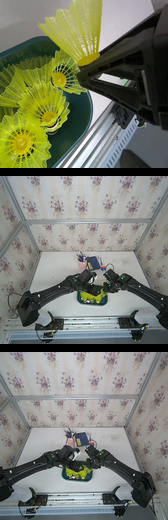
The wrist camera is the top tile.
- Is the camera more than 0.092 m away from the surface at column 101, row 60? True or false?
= True.
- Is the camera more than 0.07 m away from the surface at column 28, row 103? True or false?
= True.
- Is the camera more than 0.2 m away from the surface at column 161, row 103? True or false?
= False.
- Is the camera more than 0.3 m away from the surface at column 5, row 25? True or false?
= False.
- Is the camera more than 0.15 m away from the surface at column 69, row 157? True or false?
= True.
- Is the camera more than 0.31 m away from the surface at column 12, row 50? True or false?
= False.
